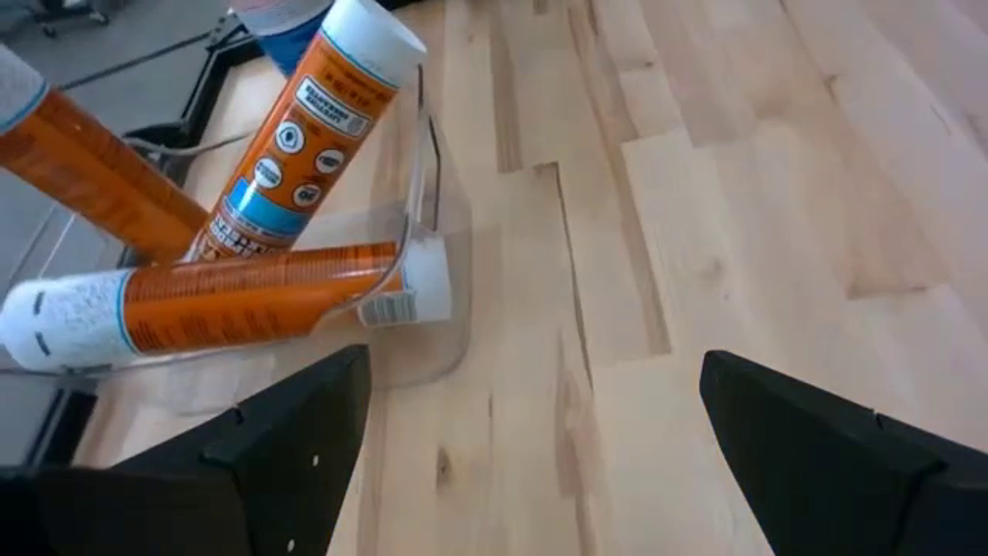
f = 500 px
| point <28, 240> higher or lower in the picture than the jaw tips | higher |
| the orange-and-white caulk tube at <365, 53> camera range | 24.2cm |
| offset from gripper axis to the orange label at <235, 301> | 14.5cm to the left, 4.1cm down |
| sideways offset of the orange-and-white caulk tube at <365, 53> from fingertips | 7.6cm to the left |
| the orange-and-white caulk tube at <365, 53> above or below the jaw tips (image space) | above |
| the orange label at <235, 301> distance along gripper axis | 13.9cm |
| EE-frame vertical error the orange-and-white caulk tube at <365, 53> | 7.8cm up |
